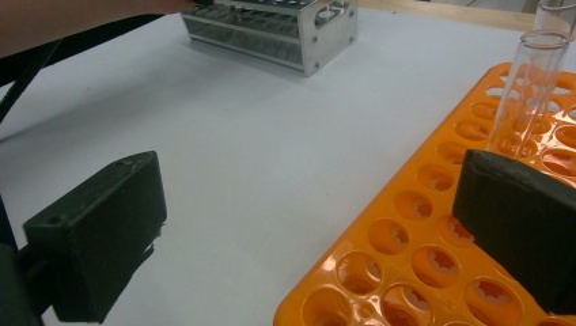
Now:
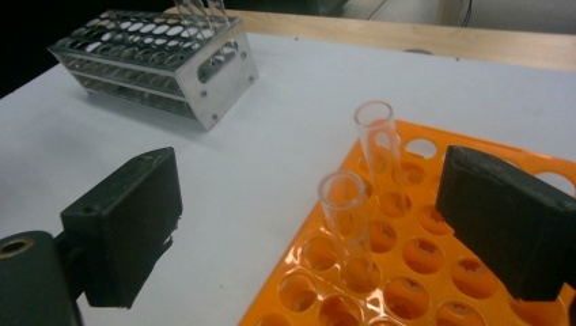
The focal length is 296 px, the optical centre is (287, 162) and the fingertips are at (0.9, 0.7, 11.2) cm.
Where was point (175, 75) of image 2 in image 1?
[299, 13]
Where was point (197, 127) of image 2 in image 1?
[298, 72]
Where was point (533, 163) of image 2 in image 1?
out of view
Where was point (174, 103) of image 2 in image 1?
[280, 50]
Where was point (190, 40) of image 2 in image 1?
out of view
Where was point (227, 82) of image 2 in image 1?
[333, 35]
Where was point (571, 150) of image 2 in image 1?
out of view
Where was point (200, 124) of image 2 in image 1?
[304, 68]
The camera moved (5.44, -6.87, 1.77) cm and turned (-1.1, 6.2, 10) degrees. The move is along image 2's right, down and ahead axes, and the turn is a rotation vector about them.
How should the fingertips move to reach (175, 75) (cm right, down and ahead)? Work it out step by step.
Same point in image 1: (299, 13)
Lens distortion: small
With the camera's turn undone = (299, 13) rotated by (1.1, -6.2, -10) degrees = (240, 8)
Disparity in y = 8 - 75 = -67 px
Pixels from centre = 8 - 162 = -154 px
Depth = (focal length · move down - pixels from centre · move ahead) / disparity = (296 · (-6.87) - (-154) · 1.77) / (-67) = (-2033.52 - (-272.58)) / (-67) = -1760.94 / (-67) = 26.3 cm
Right of the camera = (x - centre x) · depth / focal length = (175 - 287) · 26.3 / 296 = -10.0 cm
Down from the camera = (y - centre y) · depth / focal length = (75 - 162) · 26.3 / 296 = -7.7 cm
Offset = (right, down, depth) - fingertips = (-10.0, -7.7, 26.3) - (0.9, 0.7, 11.2) = (-10.9, -8.4, 15.1) cm
Would closing now pinch that exact spot? no
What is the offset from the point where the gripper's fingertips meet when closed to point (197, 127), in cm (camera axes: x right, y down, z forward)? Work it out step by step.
Same point in image 1: (298, 72)
Lens distortion: small
With the camera's turn undone = (298, 72) rotated by (1.1, -6.2, -10) degrees = (250, 68)
Disparity in y = 68 - 127 = -59 px
Pixels from centre = 68 - 162 = -94 px
Depth = (focal length · move down - pixels from centre · move ahead) / disparity = (296 · (-6.87) - (-94) · 1.77) / (-59) = (-2033.52 - (-166.38)) / (-59) = -1867.14 / (-59) = 31.6 cm
Right of the camera = (x - centre x) · depth / focal length = (197 - 287) · 31.6 / 296 = -9.6 cm
Down from the camera = (y - centre y) · depth / focal length = (127 - 162) · 31.6 / 296 = -3.7 cm
Offset = (right, down, depth) - fingertips = (-9.6, -3.7, 31.6) - (0.9, 0.7, 11.2) = (-10.5, -4.4, 20.4) cm
Would closing now pinch that exact spot? no
